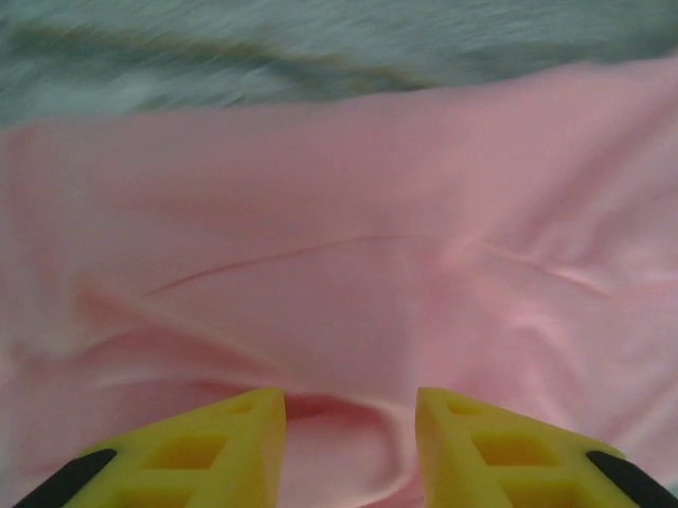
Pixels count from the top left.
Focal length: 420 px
Please report the distance between the lens and the salmon pink t-shirt seen at (339, 243). In mm, please. Leave out the unit.
Answer: 152
I'd like to know the distance between pixel (209, 83) and the salmon pink t-shirt seen at (339, 243). In mm, please. Leave out the unit.
Answer: 71
depth of pixel (209, 83)
In mm, please. Leave out the unit.
Answer: 140
Note to self: check how much farther pixel (426, 58) is from the camera than pixel (159, 441). In mm, please. Leave out the unit.
Answer: 89
Report the point-to-point distance between pixel (316, 42) and pixel (159, 441). In mm, please. Leave out the unit.
Answer: 134
